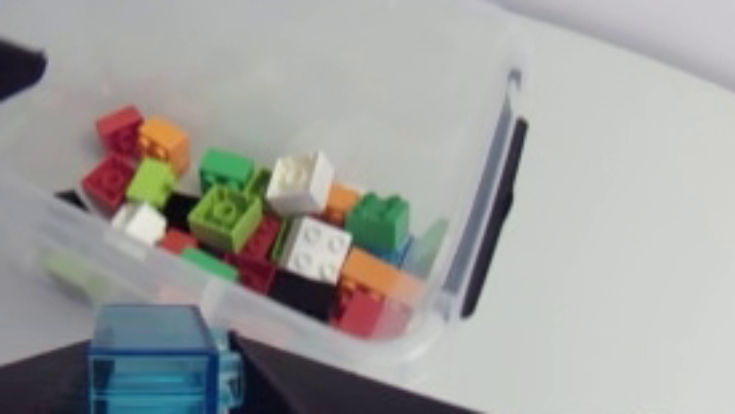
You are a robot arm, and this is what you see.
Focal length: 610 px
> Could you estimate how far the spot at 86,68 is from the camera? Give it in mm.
Around 370 mm
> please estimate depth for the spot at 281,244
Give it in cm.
Around 36.1 cm
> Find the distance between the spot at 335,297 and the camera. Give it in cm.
Around 34.3 cm
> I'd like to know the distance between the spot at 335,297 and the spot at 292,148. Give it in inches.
Around 3.9 in
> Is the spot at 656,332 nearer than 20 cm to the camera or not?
No
